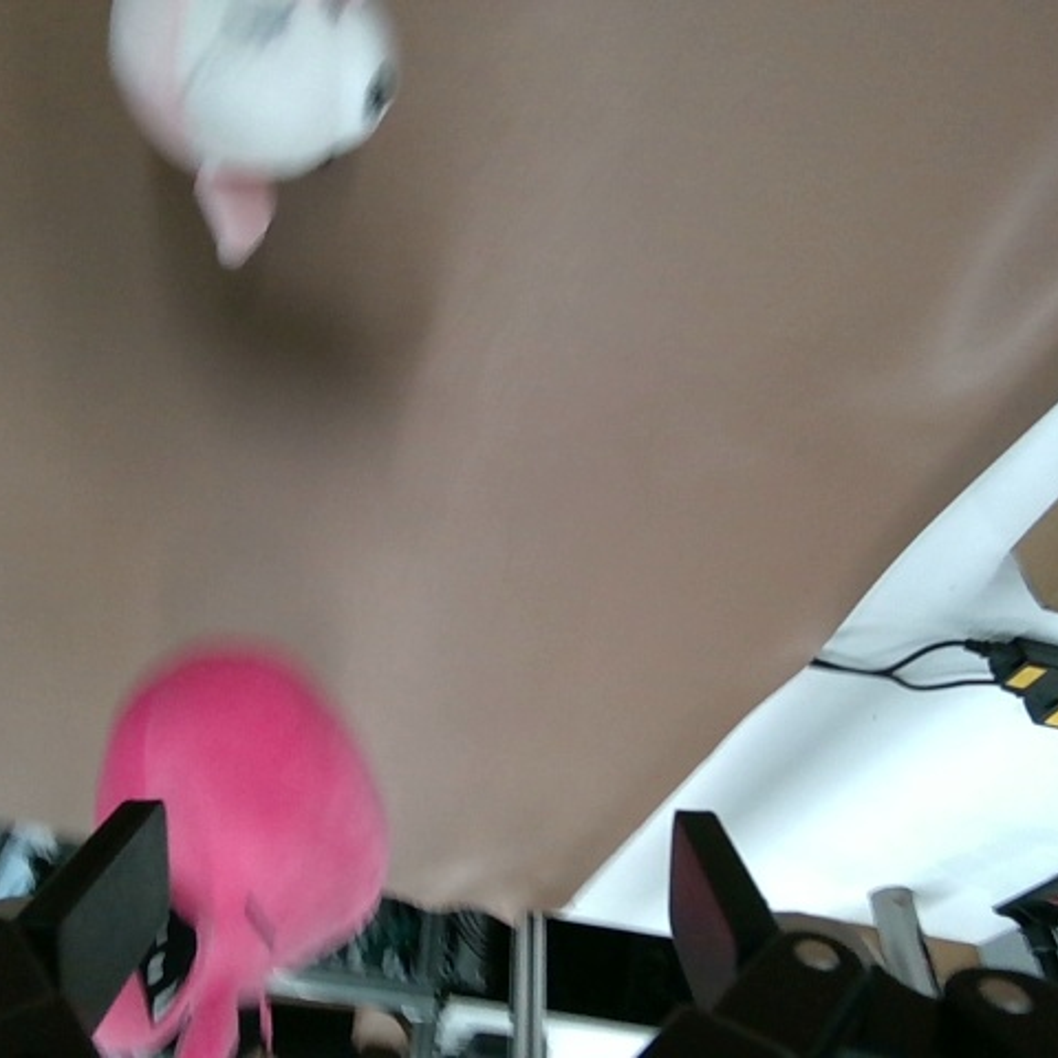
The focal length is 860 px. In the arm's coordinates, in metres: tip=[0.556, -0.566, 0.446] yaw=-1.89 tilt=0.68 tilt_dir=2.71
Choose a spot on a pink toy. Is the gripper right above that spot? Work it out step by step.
Pink toy: pixel (270, 887)
Going straight down, the gripper lands at: (518, 105)
Error right in the image: about -0.076 m
Error up in the image: about -0.164 m
Image right, in the arm's axes = (cos(yaw), sin(yaw)) = (cos(-1.89), sin(-1.89)) = (-0.314, -0.949)
Image up, in the arm's axes = (-sin(yaw), cos(yaw)) = (0.949, -0.314)
Move = error right * image right + error up * image up = -0.076 * (-0.314, -0.949) + (-0.164) * (0.949, -0.314) = (-0.132, 0.124) m
Target = tip + move = (0.556, -0.566) + (-0.132, 0.124) = (0.424, -0.442) m
Distance to move = sqrt((-0.132)^2 + 0.124^2) = 0.181 m
Lined up (within 0.02 m)? 0.181 >= 0.02, so no
